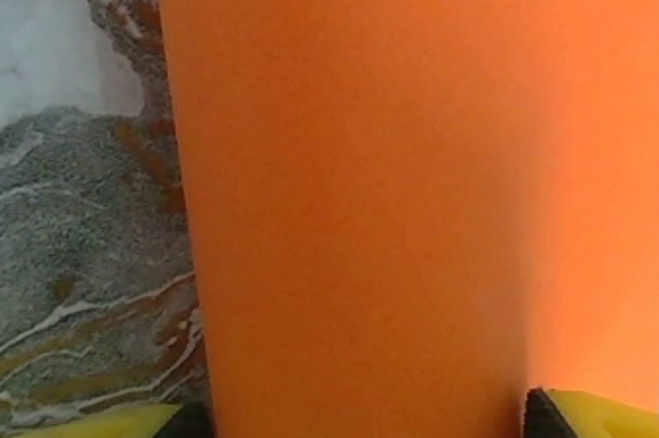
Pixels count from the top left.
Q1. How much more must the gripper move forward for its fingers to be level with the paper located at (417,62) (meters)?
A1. roughly 0.009 meters

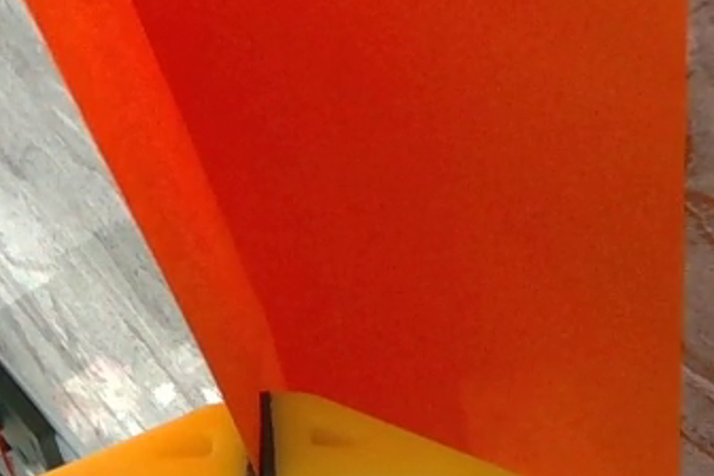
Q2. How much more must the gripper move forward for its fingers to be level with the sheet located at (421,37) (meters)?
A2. roughly 0.028 meters

